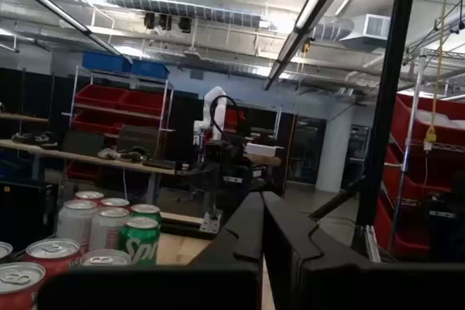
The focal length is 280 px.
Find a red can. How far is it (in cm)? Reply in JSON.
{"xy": [5, 284], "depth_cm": 25.1}
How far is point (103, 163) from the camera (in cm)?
247.0
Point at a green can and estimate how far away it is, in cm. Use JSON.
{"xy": [139, 232], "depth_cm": 44.1}
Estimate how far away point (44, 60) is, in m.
4.05
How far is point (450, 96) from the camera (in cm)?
329.7
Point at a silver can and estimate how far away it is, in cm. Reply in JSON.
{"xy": [78, 211], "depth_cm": 48.3}
